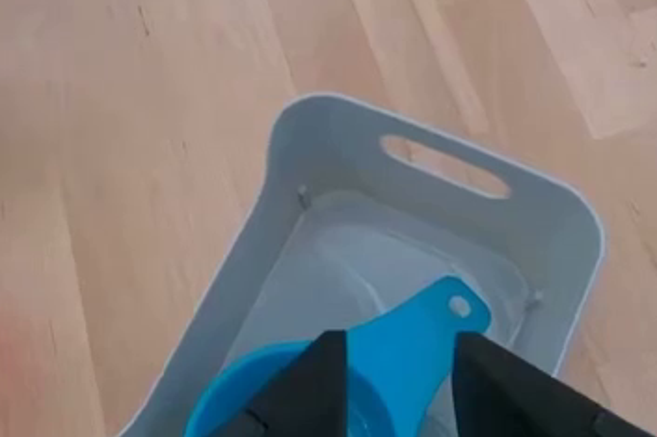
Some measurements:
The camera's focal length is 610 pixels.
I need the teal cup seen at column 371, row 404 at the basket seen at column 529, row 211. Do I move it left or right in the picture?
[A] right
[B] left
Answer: A
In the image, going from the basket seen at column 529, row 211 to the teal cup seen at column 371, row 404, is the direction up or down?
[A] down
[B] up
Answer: A
